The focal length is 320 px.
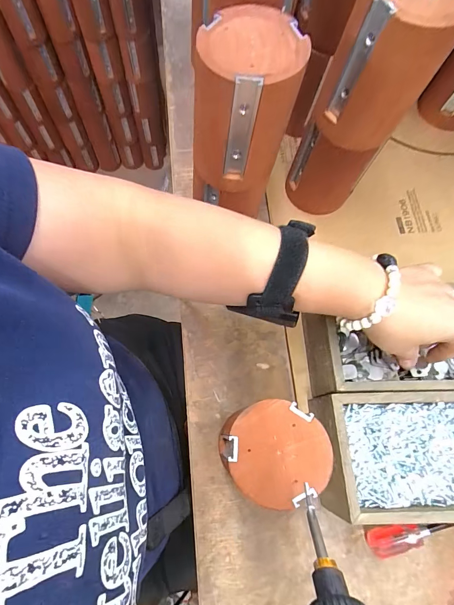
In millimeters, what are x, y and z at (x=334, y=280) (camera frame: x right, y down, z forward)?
(72, -11, 239)

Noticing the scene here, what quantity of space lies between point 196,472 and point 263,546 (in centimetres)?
9.1

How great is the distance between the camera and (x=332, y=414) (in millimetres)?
272

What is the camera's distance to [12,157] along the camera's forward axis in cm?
16.5

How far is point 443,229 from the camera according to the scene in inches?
16.96

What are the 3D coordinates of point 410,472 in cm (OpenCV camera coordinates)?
(15.0, 14.7, 27.1)

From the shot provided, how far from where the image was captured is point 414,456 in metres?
0.280

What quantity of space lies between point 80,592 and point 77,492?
44 mm

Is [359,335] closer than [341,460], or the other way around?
[341,460]

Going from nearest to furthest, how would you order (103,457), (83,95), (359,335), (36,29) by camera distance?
(103,457) → (359,335) → (36,29) → (83,95)

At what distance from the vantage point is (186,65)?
0.480 meters

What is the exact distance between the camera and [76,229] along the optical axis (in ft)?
0.612

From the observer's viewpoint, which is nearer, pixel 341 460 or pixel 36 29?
pixel 341 460

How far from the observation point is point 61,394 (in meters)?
0.158

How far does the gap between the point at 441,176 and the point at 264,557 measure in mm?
492

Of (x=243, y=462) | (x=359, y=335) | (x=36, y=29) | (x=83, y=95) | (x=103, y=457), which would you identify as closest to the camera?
(x=103, y=457)

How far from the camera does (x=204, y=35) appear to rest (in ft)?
0.789

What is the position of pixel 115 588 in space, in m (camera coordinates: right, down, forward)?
(-0.061, 0.157, 0.148)

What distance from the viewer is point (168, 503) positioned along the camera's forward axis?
0.273m

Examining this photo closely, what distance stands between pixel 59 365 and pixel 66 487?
6.4 cm

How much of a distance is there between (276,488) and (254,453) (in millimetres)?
28

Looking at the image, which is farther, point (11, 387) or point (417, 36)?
point (417, 36)

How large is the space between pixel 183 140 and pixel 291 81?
248mm
